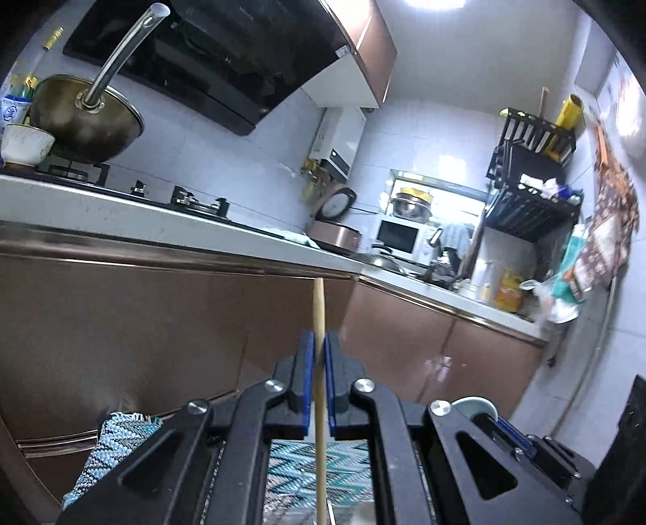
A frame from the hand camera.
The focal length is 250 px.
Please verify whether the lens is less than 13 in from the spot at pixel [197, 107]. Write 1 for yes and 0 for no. 0
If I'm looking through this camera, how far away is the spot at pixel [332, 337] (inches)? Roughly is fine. About 5 in.
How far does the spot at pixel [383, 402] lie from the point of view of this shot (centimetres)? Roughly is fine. It's 7 cm away.
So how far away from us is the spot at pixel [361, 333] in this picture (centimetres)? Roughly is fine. Close to 103 cm.
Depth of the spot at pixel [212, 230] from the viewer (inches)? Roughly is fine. The depth is 14 in.
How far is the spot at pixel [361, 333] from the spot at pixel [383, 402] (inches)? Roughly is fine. Just about 39 in.
